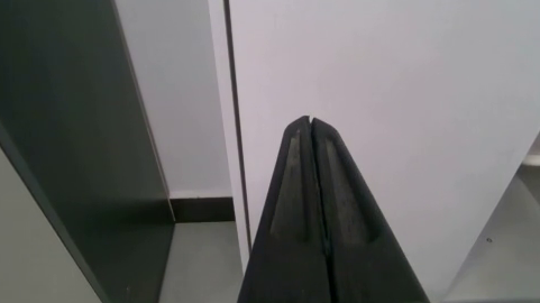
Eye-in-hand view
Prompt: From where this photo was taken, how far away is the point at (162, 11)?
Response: The depth is 457 mm.

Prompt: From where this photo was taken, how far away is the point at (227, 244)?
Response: The depth is 682 mm.

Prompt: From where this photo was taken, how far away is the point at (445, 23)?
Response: The depth is 207 mm.

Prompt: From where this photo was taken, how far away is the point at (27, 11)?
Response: The depth is 295 mm.

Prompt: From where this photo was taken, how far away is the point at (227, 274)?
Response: The depth is 644 mm.

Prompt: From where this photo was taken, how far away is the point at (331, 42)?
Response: The depth is 213 mm.

